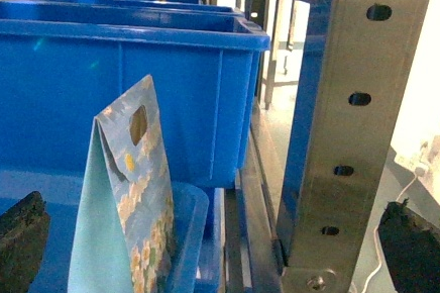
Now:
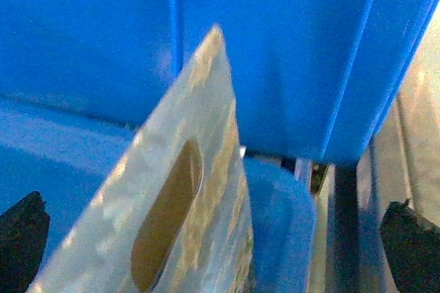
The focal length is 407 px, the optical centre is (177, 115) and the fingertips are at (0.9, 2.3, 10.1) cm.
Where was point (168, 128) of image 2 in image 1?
[133, 97]
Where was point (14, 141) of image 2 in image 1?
[0, 190]
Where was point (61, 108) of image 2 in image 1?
[40, 165]
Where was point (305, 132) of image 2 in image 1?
[199, 165]
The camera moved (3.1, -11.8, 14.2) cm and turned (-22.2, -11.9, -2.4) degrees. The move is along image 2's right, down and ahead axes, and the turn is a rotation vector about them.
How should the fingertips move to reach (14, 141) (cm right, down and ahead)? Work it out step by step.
Same point in image 1: (0, 190)
Lens distortion: small
With the camera's turn undone = (0, 190) rotated by (22.2, 11.9, 2.4) degrees = (94, 25)
Shift in y = 25 - 141 = -116 px
Pixels from centre = 25 - 115 = -90 px
Depth = (focal length * move down - pixels from centre * move ahead) / shift = (407 * (-11.8) - (-90) * 14.2) / (-116) = (-4802.6 - (-1278)) / (-116) = -3524.6 / (-116) = 30.4 cm
Right of the camera = (x - centre x) * depth / focal length = (14 - 177) * 30.4 / 407 = -12.2 cm
Down from the camera = (y - centre y) * depth / focal length = (141 - 115) * 30.4 / 407 = 1.9 cm
Offset = (right, down, depth) - fingertips = (-12.2, 1.9, 30.4) - (0.9, 2.3, 10.1) = (-13.1, -0.4, 20.3) cm
Is that point where the fingertips would close? no
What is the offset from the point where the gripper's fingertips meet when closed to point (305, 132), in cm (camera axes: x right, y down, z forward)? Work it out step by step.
Same point in image 1: (199, 165)
Lens distortion: small
With the camera's turn undone = (199, 165) rotated by (22.2, 11.9, 2.4) degrees = (290, 6)
Shift in y = 6 - 132 = -126 px
Pixels from centre = 6 - 115 = -109 px
Depth = (focal length * move down - pixels from centre * move ahead) / shift = (407 * (-11.8) - (-109) * 14.2) / (-126) = (-4802.6 - (-1547.8)) / (-126) = -3254.8 / (-126) = 25.8 cm
Right of the camera = (x - centre x) * depth / focal length = (305 - 177) * 25.8 / 407 = 8.1 cm
Down from the camera = (y - centre y) * depth / focal length = (132 - 115) * 25.8 / 407 = 1.1 cm
Offset = (right, down, depth) - fingertips = (8.1, 1.1, 25.8) - (0.9, 2.3, 10.1) = (7.2, -1.2, 15.7) cm
Is that point where the fingertips would close? no
